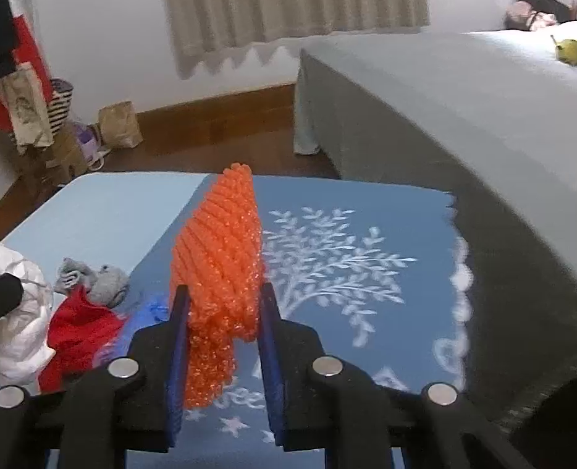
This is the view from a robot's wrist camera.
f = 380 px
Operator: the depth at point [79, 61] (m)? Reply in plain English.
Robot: About 1.79m.
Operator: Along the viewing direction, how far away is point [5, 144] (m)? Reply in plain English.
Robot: 1.43m, roughly.
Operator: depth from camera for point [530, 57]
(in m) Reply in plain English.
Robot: Depth: 1.20m.
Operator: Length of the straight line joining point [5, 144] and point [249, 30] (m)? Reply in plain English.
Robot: roughly 1.45m
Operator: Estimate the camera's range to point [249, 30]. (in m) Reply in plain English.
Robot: About 1.89m from the camera.
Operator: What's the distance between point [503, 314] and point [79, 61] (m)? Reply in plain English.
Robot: Roughly 2.29m.
